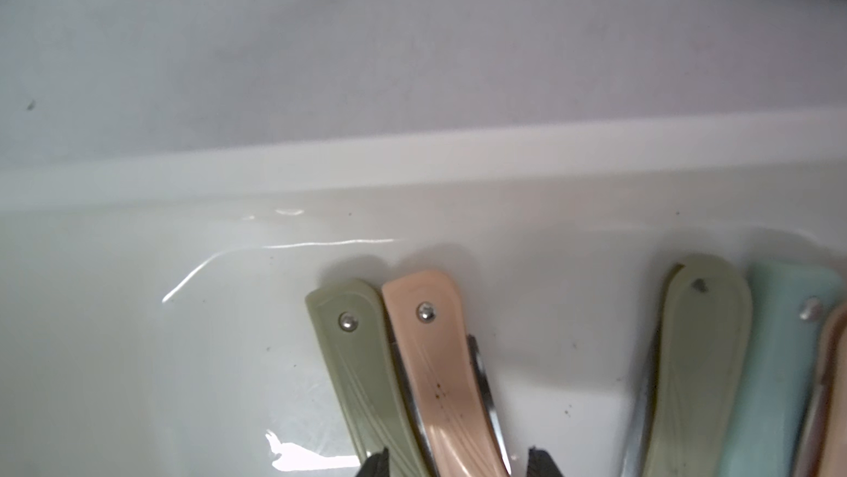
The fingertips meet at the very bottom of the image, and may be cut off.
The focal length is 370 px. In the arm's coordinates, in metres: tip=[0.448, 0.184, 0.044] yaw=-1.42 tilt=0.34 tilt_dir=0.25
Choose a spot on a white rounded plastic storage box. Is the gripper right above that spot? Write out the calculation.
White rounded plastic storage box: pixel (151, 461)
Where the gripper would land: (462, 437)
Offset right in the image ≈ -0.110 m
Offset up in the image ≈ -0.018 m
Image right, in the arm's axes = (cos(yaw), sin(yaw)) = (cos(-1.42), sin(-1.42)) = (0.150, -0.989)
Image up, in the arm's axes = (-sin(yaw), cos(yaw)) = (0.989, 0.150)
Move = offset right × image right + offset up × image up = -0.110 × (0.150, -0.989) + (-0.018) × (0.989, 0.150) = (-0.034, 0.106) m
New position = tip + move = (0.448, 0.184) + (-0.034, 0.106) = (0.414, 0.290) m
Length of the move = √((-0.034)² + 0.106²) = 0.111 m
Lined up (within 0.02 m)? 0.111 ≥ 0.02, so no
